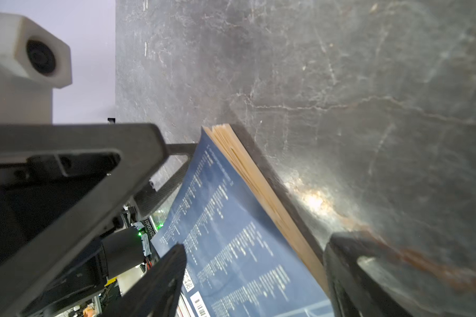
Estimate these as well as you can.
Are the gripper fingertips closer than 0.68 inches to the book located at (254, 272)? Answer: No
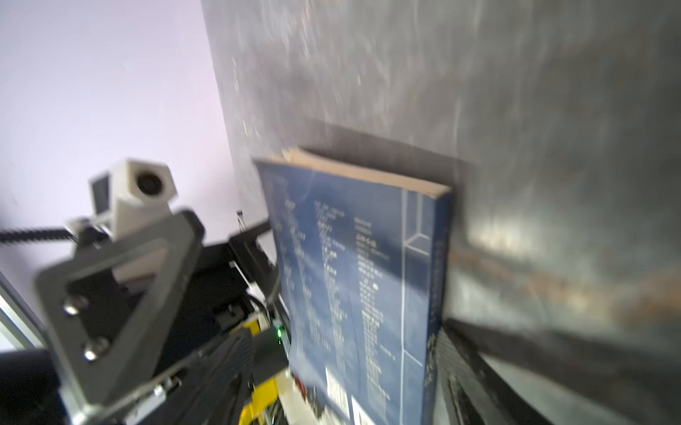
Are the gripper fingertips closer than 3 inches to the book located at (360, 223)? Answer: Yes
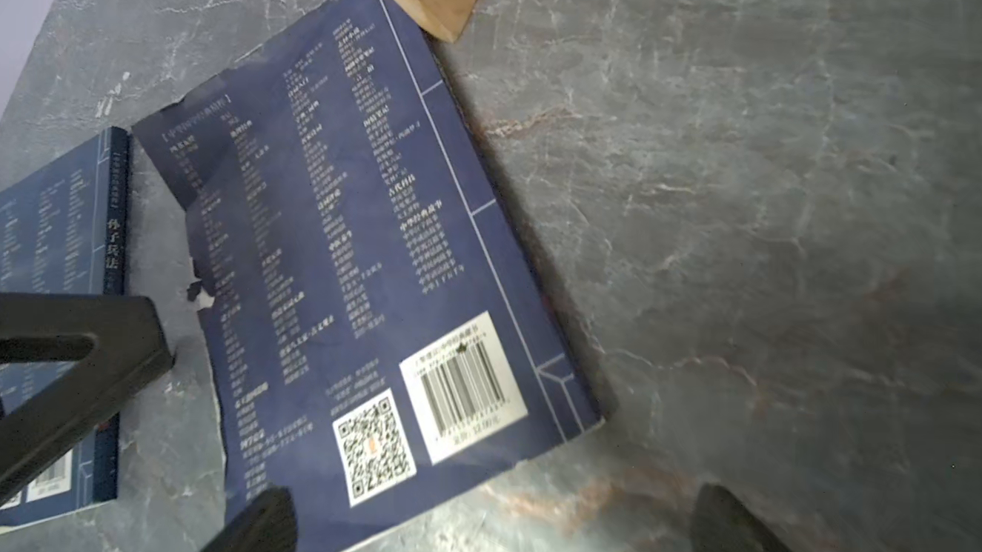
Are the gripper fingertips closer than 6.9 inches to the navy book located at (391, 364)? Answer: Yes
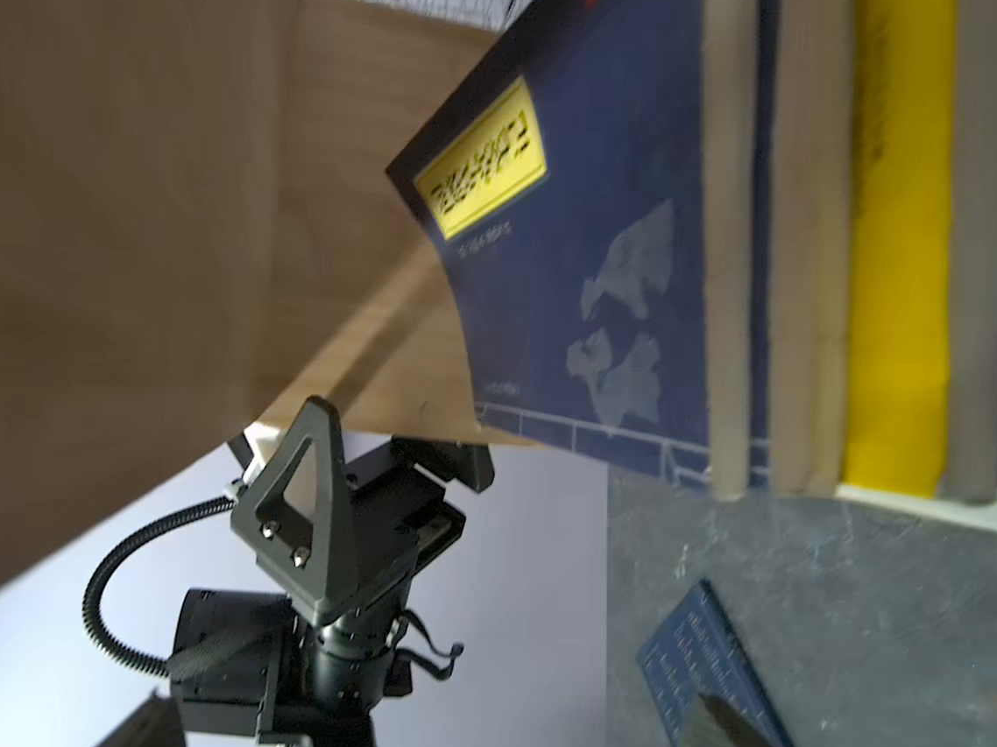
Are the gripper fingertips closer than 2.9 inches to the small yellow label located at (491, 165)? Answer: No
